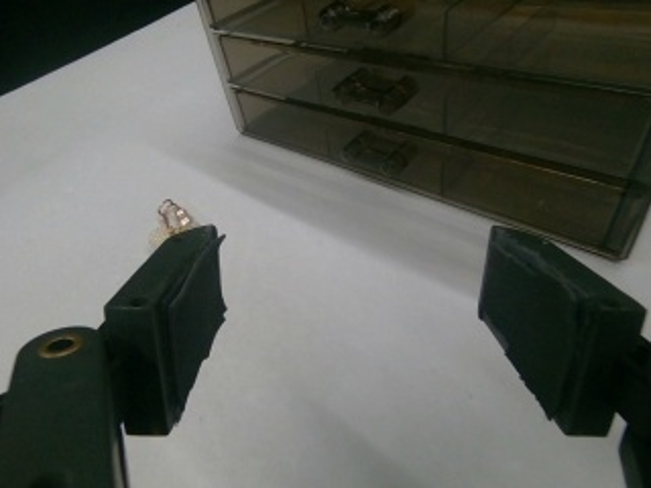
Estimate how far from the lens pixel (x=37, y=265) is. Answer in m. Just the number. 0.236
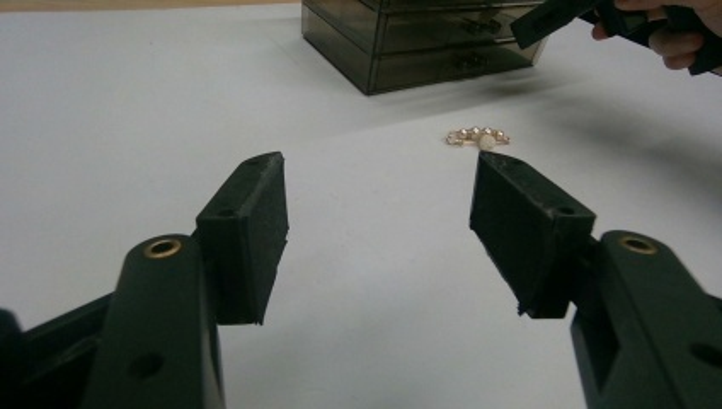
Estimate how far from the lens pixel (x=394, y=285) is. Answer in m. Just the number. 0.188
